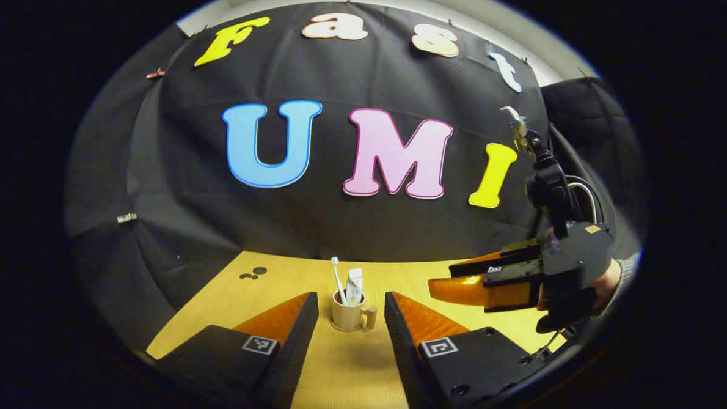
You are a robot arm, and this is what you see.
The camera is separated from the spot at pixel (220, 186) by 56.3 cm.
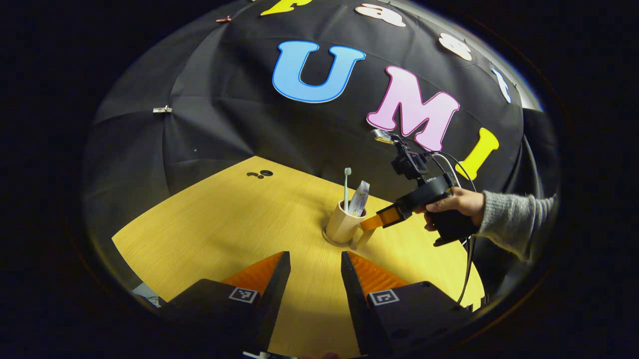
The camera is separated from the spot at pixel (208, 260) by 22.2 cm.
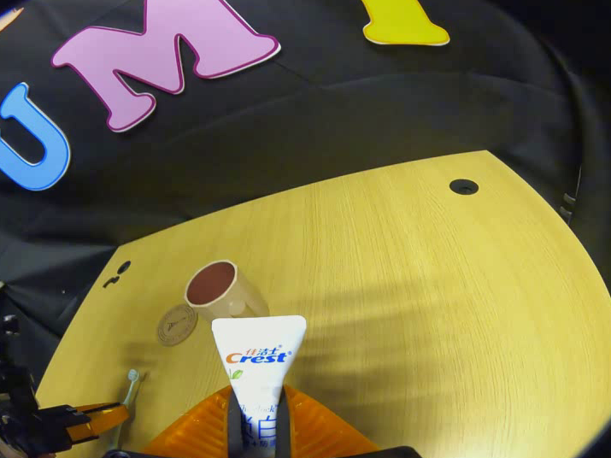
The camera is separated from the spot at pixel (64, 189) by 50.8 cm.
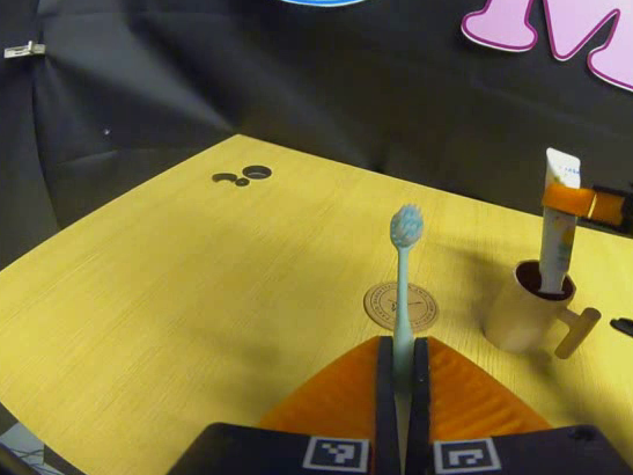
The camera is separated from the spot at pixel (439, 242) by 55.1 cm.
